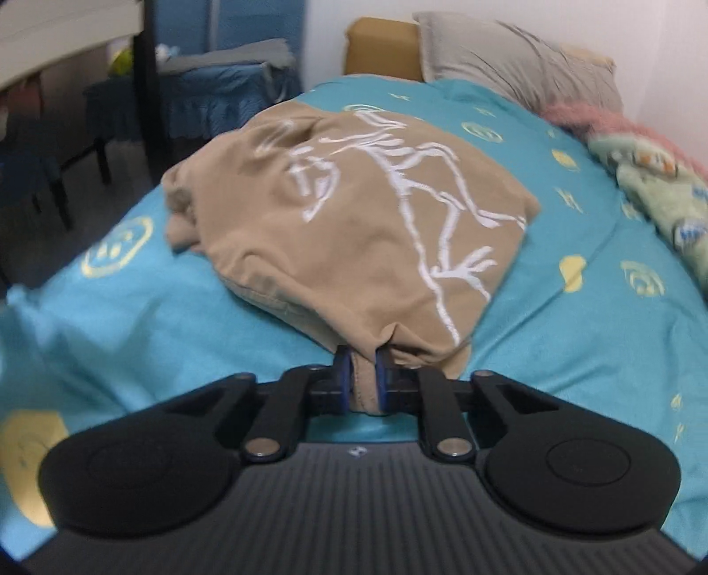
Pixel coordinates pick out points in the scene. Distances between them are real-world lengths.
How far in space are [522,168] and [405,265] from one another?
0.35 m

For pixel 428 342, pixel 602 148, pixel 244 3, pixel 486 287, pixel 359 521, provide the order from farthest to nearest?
pixel 244 3
pixel 602 148
pixel 486 287
pixel 428 342
pixel 359 521

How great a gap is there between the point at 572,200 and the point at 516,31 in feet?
2.30

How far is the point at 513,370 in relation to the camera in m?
0.17

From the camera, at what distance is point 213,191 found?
196 mm

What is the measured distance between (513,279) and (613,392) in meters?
0.12

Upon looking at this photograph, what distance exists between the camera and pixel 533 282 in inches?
9.05

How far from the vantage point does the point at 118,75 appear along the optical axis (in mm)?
712

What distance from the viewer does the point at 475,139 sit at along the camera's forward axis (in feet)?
1.56

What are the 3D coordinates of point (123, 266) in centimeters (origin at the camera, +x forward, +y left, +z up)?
(20.5, 18.1, 0.7)

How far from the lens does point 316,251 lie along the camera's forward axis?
0.19 metres

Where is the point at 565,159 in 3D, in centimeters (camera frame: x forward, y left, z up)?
(53.2, -40.6, 22.9)

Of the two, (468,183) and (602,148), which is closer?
(468,183)

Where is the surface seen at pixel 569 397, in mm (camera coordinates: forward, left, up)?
(163, -129, -75)

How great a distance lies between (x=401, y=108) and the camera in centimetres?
55.4

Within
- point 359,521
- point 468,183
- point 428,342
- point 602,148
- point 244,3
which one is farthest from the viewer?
point 244,3

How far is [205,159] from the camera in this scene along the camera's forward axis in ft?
0.67

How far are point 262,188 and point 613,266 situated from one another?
372 millimetres

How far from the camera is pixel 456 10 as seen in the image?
2.565 ft

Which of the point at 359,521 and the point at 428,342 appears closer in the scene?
the point at 359,521

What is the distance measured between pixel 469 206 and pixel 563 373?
0.13m

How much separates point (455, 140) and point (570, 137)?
0.66m
